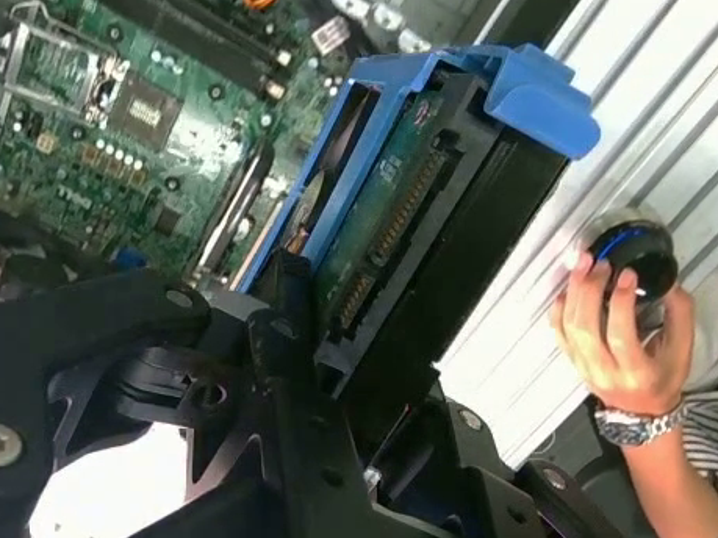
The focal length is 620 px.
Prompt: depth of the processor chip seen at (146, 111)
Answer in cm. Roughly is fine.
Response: 43

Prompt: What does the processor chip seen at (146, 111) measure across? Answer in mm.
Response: 42

